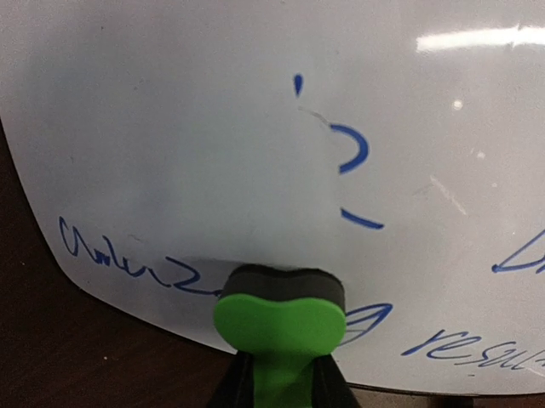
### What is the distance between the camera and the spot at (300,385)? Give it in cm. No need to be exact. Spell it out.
Eight centimetres

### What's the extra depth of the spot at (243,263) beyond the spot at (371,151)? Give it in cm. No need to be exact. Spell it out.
Three centimetres

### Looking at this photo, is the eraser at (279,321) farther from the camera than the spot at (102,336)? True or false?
False

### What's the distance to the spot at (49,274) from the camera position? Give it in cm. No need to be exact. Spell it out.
Seventeen centimetres

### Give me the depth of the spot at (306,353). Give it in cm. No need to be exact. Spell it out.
Eight centimetres

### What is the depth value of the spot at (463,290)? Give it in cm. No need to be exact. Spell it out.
Eight centimetres

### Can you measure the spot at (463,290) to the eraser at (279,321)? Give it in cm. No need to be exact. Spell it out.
Six centimetres

